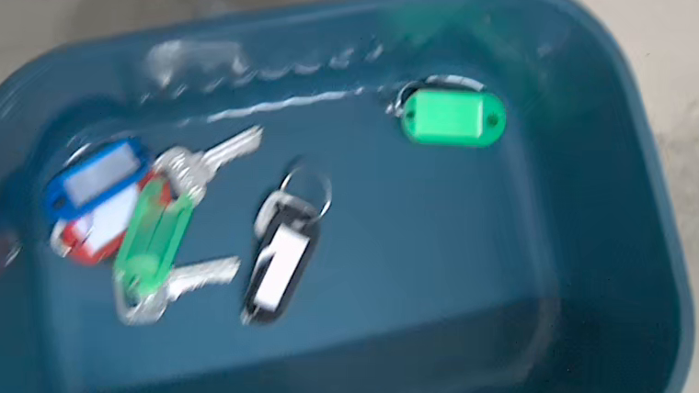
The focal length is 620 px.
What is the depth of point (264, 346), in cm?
26.1
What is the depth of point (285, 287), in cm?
26.3
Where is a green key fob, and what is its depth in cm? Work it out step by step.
Pixel: (444, 116)
Edge pixels: (400, 114), (505, 120)
Apparent size = √((505 - 400)² + (120 - 114)²) = 105 px
Real size ≈ 4.9 cm
Distance = focal length × real size / apparent size = 620 × 4.9 / 105 = 28.9 cm
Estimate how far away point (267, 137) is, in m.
0.273
